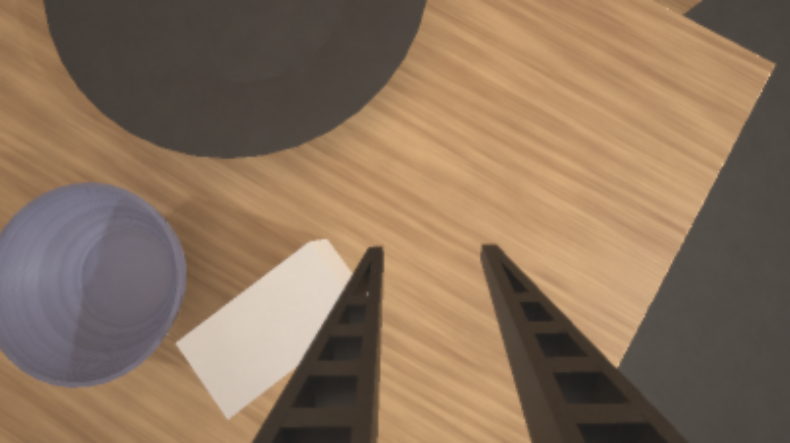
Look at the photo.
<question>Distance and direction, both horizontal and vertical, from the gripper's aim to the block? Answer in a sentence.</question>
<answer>Move the gripper 8.3cm to the left and 8.6cm down.</answer>
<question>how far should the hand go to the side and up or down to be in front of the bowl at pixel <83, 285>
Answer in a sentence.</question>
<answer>Go 22.2cm to the left and 9.7cm down.</answer>
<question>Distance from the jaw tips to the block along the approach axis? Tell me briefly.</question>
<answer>Estimated 4.6cm.</answer>
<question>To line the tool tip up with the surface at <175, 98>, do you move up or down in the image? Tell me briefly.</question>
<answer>Up, in its own frame.</answer>
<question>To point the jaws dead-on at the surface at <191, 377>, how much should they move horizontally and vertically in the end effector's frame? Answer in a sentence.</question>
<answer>That's 14.8cm to the left and 15.0cm down.</answer>
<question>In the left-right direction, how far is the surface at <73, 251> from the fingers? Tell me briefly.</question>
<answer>22.6cm to the left, approximately.</answer>
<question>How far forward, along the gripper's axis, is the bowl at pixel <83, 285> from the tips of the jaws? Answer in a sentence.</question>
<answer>That'd be 9.1cm.</answer>
